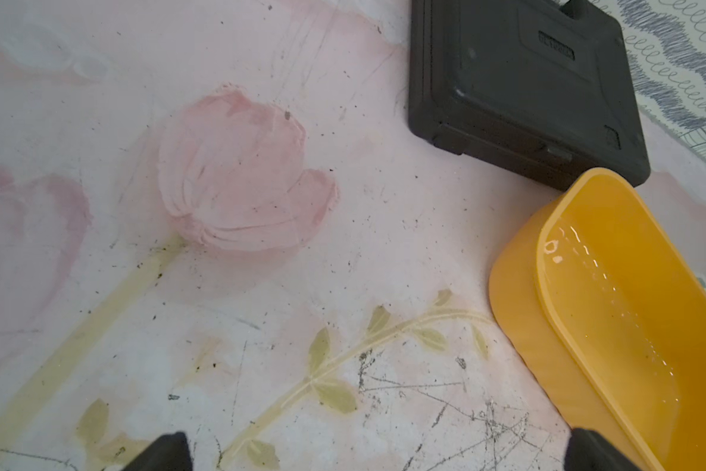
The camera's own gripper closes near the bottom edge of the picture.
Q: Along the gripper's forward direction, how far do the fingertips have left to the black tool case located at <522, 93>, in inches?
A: ~10.1 inches.
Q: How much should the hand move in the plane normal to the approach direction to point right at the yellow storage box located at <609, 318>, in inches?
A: Right 8.5 inches, then down 5.9 inches.
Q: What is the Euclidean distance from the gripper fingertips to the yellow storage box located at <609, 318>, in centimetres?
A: ~35.5 centimetres.
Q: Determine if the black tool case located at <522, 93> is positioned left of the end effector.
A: No.
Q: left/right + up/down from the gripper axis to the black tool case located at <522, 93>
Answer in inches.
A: Right 4.4 inches, then up 1.4 inches.
